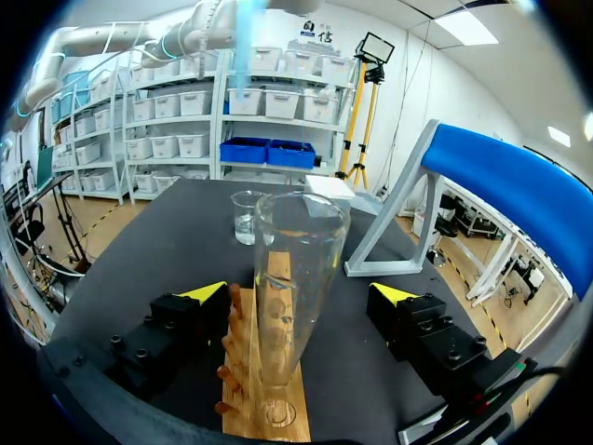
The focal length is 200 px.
Q: Camera distance of the test tube at (296,251) in m? Just the number.
A: 0.06
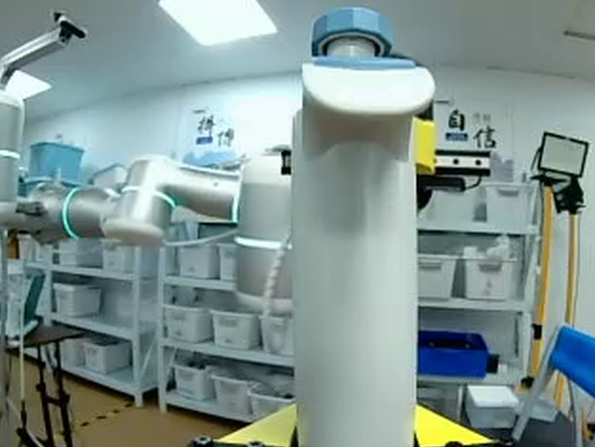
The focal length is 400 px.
Q: Camera distance of the surface at (141,212) in m? Just the number.
A: 0.78
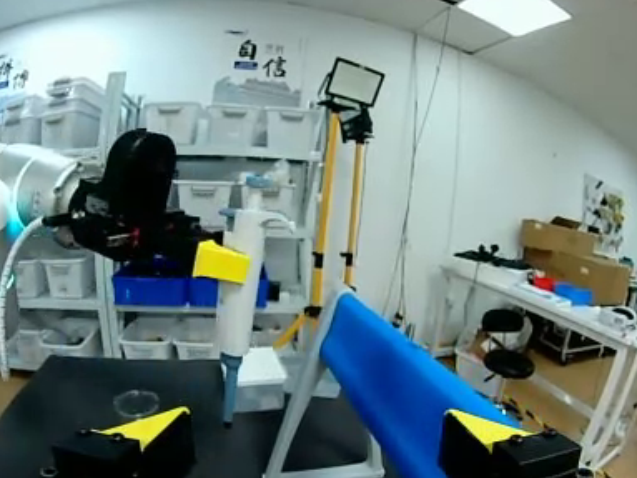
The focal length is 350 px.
Q: Camera distance of the blue bar at (398,387) in m? Just the number.
A: 0.20
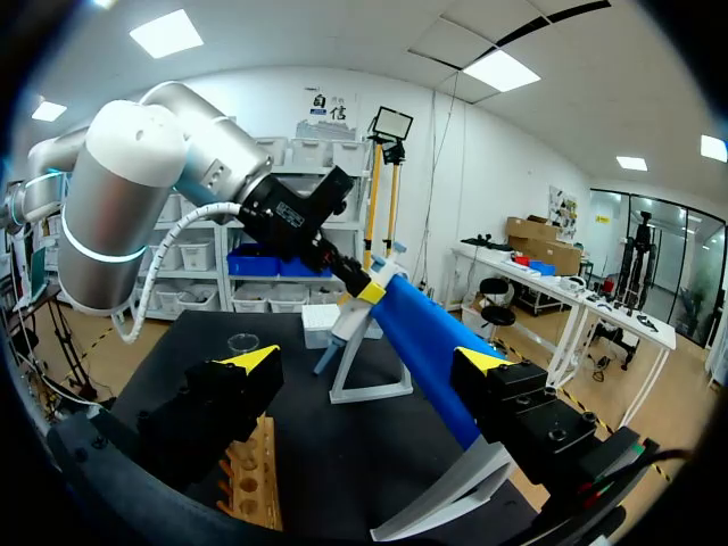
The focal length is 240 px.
Q: Camera distance of the pipette at (344,329) in m? Just the number.
A: 0.31
